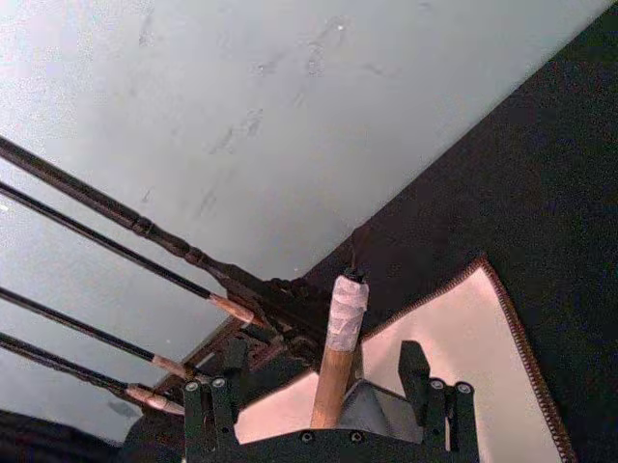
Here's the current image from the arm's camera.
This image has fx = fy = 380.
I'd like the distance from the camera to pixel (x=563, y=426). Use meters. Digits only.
0.175
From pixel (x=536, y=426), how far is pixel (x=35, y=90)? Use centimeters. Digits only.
48.6
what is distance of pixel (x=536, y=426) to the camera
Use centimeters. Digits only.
18.4
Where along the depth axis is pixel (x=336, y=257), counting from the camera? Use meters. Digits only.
0.462
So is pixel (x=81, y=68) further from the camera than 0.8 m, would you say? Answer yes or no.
No.
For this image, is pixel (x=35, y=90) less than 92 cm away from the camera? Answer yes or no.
Yes.
